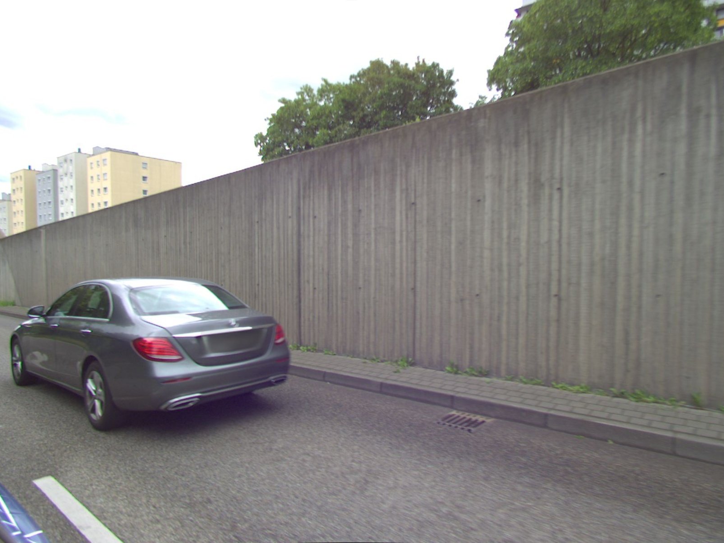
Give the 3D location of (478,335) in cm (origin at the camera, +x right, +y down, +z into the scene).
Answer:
(144, 76, 562)

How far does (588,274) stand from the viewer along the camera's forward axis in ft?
15.8

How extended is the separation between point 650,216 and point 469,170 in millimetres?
1996

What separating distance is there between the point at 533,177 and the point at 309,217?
362cm

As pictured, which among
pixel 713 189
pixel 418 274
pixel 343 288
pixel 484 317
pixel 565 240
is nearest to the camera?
pixel 713 189

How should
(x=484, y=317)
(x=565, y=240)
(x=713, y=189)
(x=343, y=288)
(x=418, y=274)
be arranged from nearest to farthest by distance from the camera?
(x=713, y=189) → (x=565, y=240) → (x=484, y=317) → (x=418, y=274) → (x=343, y=288)

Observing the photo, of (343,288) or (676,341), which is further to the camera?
(343,288)

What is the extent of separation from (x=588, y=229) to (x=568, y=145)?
36.1 inches

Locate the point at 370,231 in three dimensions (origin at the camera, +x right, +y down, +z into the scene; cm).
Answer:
(12, -58, 664)

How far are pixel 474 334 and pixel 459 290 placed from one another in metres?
0.57

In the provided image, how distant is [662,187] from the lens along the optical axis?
4360 mm

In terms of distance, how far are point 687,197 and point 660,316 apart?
112 cm

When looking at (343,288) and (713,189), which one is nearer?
(713,189)

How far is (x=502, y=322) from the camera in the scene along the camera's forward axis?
5422 mm

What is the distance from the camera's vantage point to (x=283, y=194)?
25.8 ft

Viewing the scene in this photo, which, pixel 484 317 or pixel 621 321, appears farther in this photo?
pixel 484 317

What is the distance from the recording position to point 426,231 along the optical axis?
238 inches

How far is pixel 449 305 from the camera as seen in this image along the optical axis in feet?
19.3

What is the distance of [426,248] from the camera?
605 cm

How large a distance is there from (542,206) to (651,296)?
1.39 metres

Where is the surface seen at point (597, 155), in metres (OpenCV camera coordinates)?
(2.44, -1.17, 4.72)

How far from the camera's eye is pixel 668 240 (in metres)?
4.37

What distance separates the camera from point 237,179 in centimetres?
875
